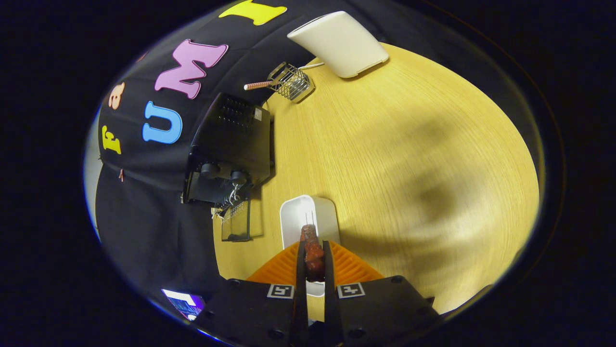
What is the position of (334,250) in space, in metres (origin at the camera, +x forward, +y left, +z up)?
(0.118, -0.018, -0.067)

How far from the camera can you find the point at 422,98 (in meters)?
0.14

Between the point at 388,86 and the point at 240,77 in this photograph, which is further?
the point at 240,77

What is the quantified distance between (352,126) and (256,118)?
0.881 ft

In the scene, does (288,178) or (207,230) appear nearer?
(288,178)

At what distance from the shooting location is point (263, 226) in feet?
1.07

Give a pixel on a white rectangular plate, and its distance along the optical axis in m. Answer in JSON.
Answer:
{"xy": [299, 214], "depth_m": 0.230}

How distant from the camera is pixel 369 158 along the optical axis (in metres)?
0.19

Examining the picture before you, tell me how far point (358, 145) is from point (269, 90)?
0.61 m

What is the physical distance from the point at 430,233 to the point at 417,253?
0.091 feet

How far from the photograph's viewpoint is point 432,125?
0.443ft

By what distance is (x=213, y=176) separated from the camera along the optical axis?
0.840 ft

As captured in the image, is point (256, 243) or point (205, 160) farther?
point (256, 243)

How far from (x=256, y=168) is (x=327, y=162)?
5.94 inches

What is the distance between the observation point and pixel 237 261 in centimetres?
40.4

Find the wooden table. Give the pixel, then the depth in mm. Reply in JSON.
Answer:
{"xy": [414, 154], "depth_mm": 149}

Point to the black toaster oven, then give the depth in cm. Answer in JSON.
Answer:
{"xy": [231, 147], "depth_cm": 27.2}

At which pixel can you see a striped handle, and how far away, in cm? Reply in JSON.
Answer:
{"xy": [258, 86], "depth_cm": 27.3}

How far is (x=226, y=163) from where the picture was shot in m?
0.26

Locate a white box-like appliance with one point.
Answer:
(342, 42)

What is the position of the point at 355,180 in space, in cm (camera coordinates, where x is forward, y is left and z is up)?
(19.7, -5.6, -0.1)

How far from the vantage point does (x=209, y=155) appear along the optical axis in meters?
0.23
